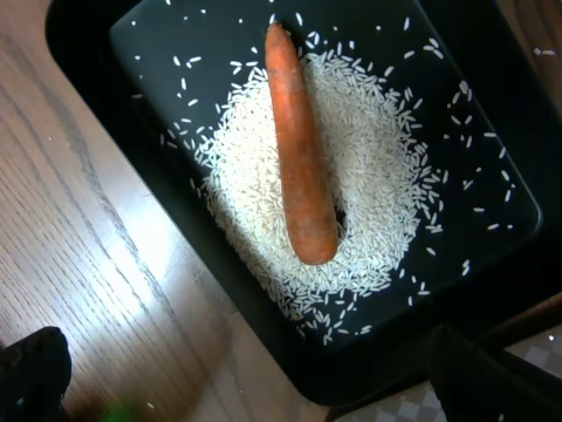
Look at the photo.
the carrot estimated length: 0.13 metres.
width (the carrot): 0.02 metres.
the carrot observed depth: 0.21 metres.
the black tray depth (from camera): 0.21 metres.
